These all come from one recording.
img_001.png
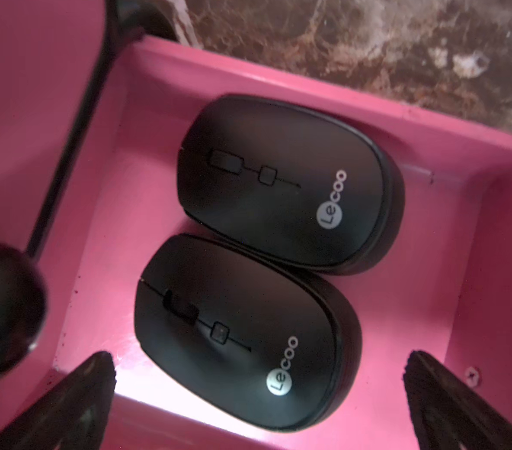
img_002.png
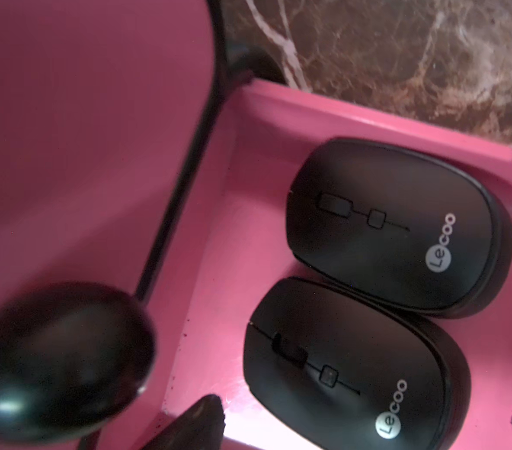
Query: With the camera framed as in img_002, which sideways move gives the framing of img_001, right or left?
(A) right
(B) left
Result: (A) right
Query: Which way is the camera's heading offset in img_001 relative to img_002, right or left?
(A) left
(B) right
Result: (B) right
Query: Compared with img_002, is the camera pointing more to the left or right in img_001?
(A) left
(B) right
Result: (B) right
